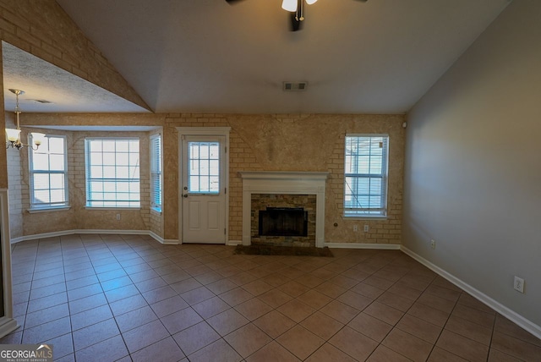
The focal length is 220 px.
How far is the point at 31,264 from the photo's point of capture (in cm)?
320

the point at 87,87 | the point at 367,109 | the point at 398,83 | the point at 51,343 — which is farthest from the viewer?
the point at 367,109

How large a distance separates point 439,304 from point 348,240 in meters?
1.78

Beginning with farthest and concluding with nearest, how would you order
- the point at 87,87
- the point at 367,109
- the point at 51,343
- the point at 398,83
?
the point at 367,109 → the point at 398,83 → the point at 87,87 → the point at 51,343

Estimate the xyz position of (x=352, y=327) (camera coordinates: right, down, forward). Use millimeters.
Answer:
(751, 1337, 2004)

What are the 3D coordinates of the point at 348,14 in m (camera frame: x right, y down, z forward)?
(0.82, -1.75, 2.31)

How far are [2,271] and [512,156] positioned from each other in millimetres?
4823

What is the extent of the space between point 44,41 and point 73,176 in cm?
356

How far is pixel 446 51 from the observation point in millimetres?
2729

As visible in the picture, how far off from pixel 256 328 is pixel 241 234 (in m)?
2.24

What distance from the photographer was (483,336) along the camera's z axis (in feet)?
6.31

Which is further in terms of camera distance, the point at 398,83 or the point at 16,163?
the point at 16,163

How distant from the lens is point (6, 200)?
1907mm

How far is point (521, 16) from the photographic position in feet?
6.93

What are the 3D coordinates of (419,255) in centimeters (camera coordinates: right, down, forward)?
(239, 120, 352)

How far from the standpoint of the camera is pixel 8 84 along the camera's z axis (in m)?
2.61

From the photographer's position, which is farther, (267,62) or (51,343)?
(267,62)

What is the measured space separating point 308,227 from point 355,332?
2195mm

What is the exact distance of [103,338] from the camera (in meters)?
1.82

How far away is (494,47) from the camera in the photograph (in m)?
2.37

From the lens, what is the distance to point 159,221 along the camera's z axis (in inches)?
170

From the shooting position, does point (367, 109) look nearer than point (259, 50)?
No

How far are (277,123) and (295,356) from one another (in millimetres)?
3345
